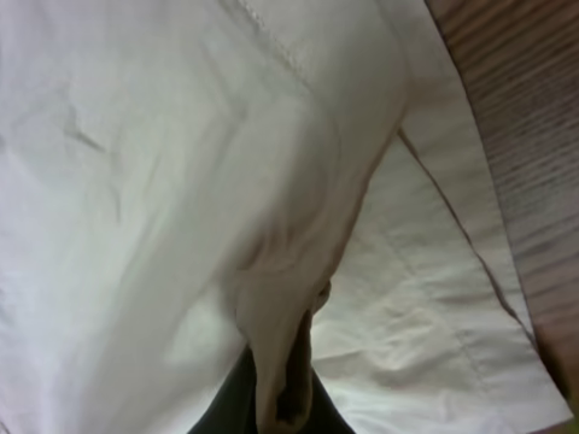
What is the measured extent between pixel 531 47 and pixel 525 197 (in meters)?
0.05

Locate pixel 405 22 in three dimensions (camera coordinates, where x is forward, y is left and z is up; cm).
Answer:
(12.6, -3.7, 6.2)

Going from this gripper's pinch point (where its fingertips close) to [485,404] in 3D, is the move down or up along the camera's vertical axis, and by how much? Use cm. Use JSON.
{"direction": "down", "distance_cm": 6.5}

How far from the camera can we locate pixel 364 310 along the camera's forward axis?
19.9cm

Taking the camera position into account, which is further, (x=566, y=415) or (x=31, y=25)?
(x=566, y=415)

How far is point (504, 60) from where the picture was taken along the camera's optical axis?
0.13 metres

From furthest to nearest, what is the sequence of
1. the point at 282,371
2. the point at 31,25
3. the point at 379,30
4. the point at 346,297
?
the point at 346,297, the point at 31,25, the point at 379,30, the point at 282,371

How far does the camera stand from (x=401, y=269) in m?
0.18

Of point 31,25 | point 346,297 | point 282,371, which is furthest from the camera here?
point 346,297

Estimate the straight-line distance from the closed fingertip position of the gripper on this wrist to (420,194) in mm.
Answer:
96

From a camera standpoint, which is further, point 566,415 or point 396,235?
point 566,415

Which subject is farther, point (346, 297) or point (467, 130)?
point (346, 297)

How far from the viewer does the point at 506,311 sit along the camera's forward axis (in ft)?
0.59

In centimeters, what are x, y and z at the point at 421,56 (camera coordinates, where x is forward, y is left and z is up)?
(13.0, -4.3, 5.3)

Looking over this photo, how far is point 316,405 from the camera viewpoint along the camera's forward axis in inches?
2.40

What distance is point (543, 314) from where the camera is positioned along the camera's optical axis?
17.4 cm

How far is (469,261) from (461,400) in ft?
0.31

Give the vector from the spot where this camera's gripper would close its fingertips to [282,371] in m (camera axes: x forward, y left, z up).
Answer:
(-0.021, -0.003, 0.005)

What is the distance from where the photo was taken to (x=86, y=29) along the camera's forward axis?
0.480 feet

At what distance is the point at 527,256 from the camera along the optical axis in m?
0.16

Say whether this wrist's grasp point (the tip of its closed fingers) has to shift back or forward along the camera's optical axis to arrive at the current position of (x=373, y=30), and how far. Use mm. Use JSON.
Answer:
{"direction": "forward", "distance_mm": 32}

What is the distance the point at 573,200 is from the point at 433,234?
0.162ft

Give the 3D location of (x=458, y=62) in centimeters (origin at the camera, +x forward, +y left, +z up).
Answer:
(13.0, -5.5, 5.1)

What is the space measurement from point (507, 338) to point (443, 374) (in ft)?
0.13

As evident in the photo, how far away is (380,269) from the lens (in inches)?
7.26

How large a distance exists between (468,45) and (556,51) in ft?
0.08

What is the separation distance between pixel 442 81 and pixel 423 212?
0.174 ft
